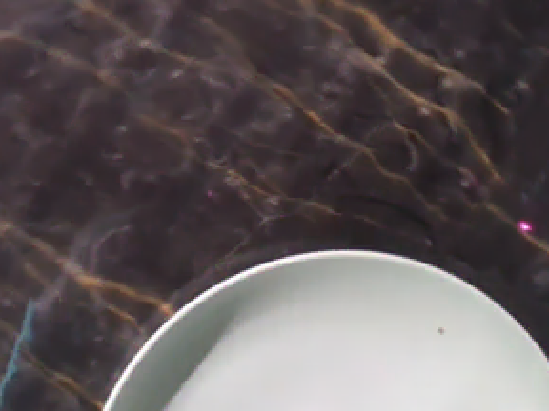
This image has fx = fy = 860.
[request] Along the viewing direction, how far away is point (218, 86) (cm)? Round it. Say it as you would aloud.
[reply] Thirty-five centimetres
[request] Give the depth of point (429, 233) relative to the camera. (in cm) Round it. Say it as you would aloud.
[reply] Thirty-six centimetres
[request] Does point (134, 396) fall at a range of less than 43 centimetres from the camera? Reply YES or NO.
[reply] YES
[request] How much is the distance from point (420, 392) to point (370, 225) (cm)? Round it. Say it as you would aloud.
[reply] Seven centimetres
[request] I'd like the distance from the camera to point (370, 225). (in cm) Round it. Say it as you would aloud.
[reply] Thirty-five centimetres
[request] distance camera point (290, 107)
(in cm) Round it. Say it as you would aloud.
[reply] Thirty-five centimetres
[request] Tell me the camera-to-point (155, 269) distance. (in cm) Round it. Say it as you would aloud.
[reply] Thirty-four centimetres
